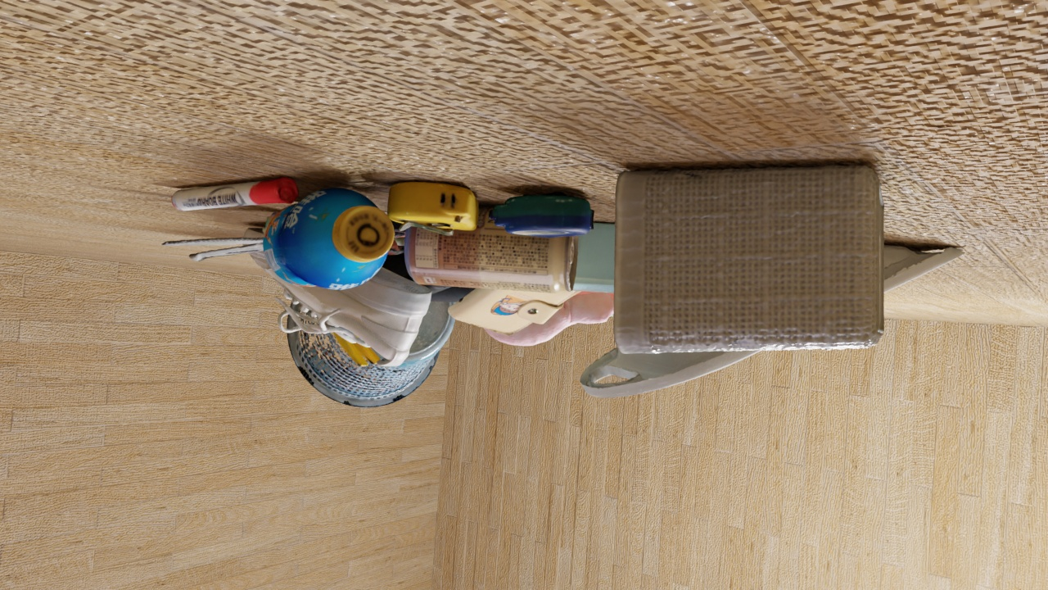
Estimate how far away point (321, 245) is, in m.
0.464
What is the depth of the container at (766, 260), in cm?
36.9
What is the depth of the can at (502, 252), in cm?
53.2
